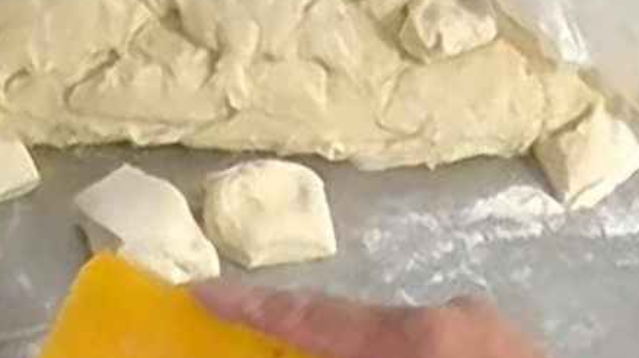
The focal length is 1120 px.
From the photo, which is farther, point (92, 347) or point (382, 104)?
point (382, 104)

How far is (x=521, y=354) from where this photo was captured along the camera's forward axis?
1.084 ft

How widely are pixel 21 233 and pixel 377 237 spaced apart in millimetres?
238

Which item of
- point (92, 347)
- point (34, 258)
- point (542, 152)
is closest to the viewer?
point (92, 347)

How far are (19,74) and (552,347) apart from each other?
0.399m

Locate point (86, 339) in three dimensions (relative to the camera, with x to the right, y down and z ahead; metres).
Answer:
(-0.081, 0.056, 0.387)

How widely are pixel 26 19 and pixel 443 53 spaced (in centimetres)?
28.5

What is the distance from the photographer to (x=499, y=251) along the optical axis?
748 mm

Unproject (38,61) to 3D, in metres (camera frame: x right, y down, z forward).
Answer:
(-0.194, -0.081, 0.770)

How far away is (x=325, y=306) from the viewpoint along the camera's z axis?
342 mm

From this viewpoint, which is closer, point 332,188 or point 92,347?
point 92,347

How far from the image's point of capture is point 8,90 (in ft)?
2.525

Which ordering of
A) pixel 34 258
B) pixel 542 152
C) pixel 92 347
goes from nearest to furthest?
1. pixel 92 347
2. pixel 34 258
3. pixel 542 152

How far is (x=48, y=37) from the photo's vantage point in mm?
770

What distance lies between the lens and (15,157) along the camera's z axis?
75.0cm

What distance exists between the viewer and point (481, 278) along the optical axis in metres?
0.732

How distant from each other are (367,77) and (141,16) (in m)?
0.162

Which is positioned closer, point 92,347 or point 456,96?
point 92,347

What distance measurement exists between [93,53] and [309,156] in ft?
0.548

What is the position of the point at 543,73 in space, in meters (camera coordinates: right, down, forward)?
(0.154, -0.072, 0.783)

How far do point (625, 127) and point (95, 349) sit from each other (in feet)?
1.682

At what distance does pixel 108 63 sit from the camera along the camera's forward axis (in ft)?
2.557

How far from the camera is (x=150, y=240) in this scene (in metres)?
0.702
